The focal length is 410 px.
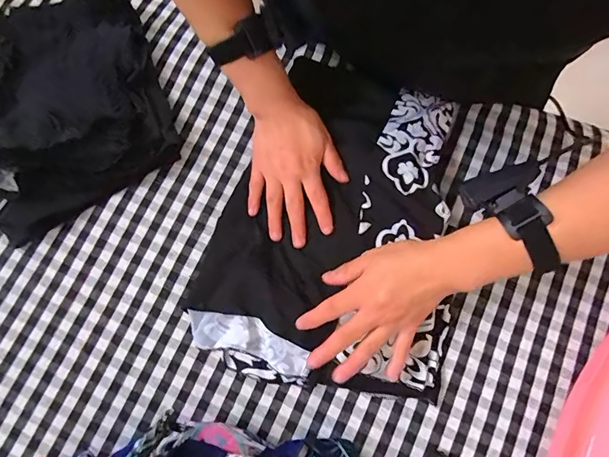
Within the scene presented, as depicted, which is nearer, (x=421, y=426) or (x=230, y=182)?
(x=421, y=426)

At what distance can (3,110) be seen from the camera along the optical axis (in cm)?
48.5

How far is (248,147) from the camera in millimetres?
520

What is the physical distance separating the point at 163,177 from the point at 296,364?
0.279 meters

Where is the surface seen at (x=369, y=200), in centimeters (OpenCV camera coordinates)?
(7.5, -3.2, 46.6)

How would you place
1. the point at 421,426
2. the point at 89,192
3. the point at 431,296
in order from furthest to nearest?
the point at 89,192 → the point at 421,426 → the point at 431,296

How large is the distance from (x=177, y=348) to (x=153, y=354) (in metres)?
0.028

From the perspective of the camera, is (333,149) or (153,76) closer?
(333,149)

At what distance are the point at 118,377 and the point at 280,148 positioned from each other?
1.032 feet

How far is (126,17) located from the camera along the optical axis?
54.7 cm

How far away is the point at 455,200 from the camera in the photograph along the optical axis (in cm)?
48.9

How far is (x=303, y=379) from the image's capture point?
1.430 feet

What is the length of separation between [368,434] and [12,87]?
58.6 centimetres

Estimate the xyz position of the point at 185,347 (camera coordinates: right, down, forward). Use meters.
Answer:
(-0.135, 0.135, 0.463)

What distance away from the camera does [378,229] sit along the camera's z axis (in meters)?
0.465

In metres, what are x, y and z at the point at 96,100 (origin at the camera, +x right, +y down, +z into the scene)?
(-0.257, -0.158, 0.503)

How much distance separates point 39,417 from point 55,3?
1.771 ft

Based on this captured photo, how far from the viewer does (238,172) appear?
512 mm

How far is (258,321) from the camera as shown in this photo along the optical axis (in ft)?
1.501

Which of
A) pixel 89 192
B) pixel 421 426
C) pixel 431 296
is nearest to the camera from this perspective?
pixel 431 296

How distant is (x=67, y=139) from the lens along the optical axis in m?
0.485

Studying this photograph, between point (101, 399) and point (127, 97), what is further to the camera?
point (127, 97)

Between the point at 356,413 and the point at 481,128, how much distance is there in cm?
37.2
